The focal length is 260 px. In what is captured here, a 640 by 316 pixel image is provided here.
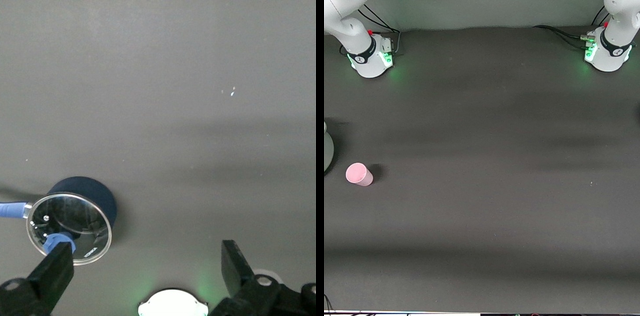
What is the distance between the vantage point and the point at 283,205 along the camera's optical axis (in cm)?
55.0

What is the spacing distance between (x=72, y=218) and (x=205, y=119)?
0.338m

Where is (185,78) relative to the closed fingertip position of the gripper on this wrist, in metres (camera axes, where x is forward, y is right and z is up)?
(0.305, 0.057, 0.211)

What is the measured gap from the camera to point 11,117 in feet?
1.702

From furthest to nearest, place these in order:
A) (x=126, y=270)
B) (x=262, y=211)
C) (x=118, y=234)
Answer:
(x=126, y=270), (x=118, y=234), (x=262, y=211)

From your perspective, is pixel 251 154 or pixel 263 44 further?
pixel 251 154

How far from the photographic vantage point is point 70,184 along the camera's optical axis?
536mm

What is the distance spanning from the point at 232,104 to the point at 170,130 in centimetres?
12.7

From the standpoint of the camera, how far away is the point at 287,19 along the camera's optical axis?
0.423 metres

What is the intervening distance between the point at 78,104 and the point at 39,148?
0.131 metres

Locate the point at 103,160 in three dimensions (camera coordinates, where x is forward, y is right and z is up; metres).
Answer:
(0.539, -0.115, -0.005)

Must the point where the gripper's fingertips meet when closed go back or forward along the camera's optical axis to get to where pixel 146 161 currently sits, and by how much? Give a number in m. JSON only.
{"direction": "forward", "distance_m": 0.370}

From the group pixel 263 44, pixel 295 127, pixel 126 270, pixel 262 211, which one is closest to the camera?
pixel 263 44

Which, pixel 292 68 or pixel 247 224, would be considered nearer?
pixel 292 68

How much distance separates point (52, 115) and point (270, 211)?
506mm

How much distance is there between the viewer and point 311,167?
1.688 feet

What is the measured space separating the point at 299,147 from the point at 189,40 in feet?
0.978

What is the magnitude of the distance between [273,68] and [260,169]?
0.649 feet

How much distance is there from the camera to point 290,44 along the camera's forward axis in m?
0.437

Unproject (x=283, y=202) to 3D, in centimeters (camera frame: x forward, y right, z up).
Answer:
(54.7, 27.5, -9.7)

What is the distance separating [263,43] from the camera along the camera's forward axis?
0.439 m

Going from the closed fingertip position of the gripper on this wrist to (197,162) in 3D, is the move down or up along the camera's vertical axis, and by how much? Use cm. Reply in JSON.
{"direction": "up", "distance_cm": 5.5}

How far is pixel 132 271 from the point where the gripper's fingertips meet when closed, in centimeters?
53.5

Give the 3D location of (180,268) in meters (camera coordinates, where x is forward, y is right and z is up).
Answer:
(0.632, 0.055, -0.278)

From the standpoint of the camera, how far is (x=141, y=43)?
0.453 meters

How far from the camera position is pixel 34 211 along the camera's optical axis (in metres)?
0.515

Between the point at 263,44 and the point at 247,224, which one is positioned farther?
the point at 247,224
